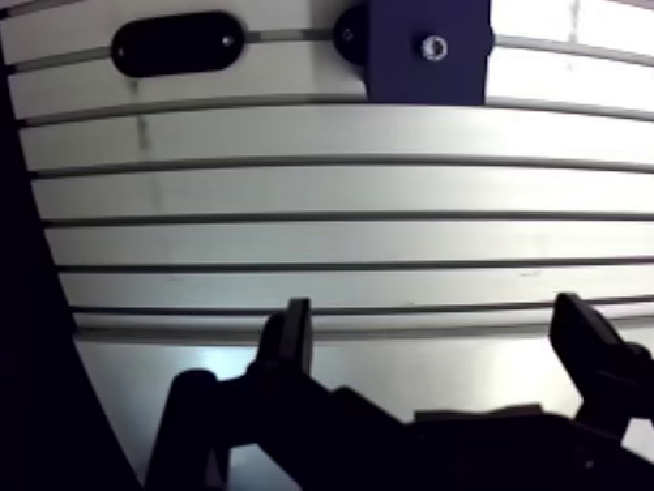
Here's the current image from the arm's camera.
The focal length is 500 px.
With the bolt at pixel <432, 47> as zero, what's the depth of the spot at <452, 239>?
Roughly 5.9in
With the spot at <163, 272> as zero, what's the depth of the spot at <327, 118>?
Roughly -2.9in
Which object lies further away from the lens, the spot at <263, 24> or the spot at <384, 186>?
The spot at <384, 186>
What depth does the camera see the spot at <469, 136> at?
Roughly 15.0in
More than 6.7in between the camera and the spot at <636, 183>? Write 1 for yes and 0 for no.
1
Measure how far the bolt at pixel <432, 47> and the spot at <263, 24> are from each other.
Roughly 5.2in
